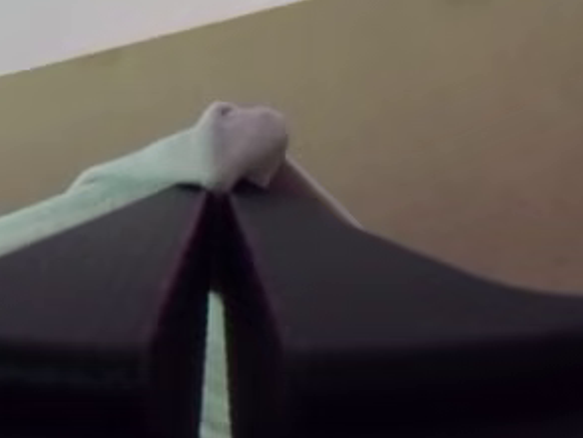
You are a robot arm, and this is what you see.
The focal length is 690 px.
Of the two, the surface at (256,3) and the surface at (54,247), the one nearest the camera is the surface at (54,247).
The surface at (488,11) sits 0.436 metres from the camera.
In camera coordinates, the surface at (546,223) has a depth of 0.342 metres.
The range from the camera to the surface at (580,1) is 0.409 metres.
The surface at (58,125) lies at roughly 0.535 metres from the camera.
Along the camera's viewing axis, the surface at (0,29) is 0.585 metres out.
